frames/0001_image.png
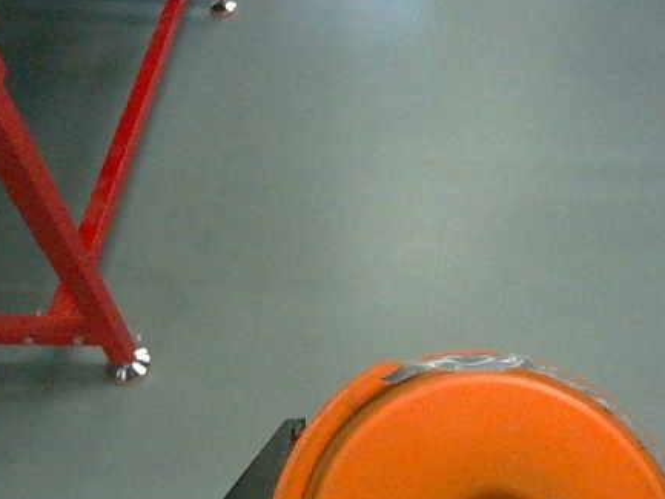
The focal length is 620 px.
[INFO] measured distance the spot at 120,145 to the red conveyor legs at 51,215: 60.5cm.
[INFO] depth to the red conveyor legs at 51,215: 84.9cm.
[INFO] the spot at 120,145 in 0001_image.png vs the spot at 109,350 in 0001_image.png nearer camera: The spot at 109,350 in 0001_image.png.
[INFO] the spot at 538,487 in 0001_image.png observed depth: 6.1cm.
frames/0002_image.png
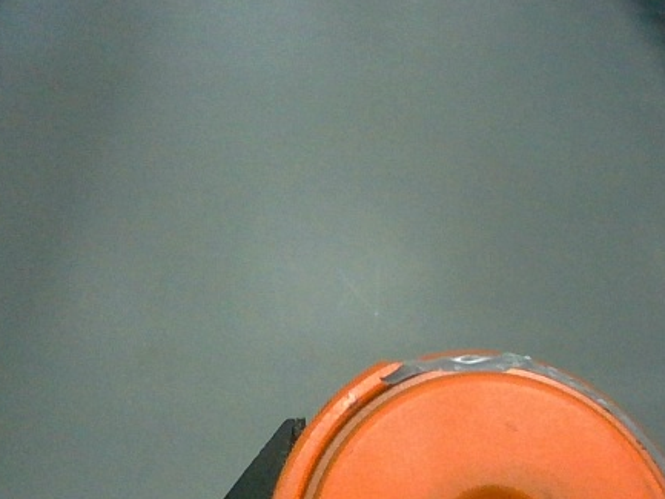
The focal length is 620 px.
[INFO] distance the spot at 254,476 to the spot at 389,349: 115.9cm.
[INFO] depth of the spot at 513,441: 6.3cm.
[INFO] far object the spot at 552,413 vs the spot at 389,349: The spot at 389,349.
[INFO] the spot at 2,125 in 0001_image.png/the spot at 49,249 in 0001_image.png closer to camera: The spot at 2,125 in 0001_image.png.
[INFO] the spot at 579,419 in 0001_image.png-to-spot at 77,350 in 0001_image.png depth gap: 115.1cm.
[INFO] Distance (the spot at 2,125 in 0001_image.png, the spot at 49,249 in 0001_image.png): 23.2cm.
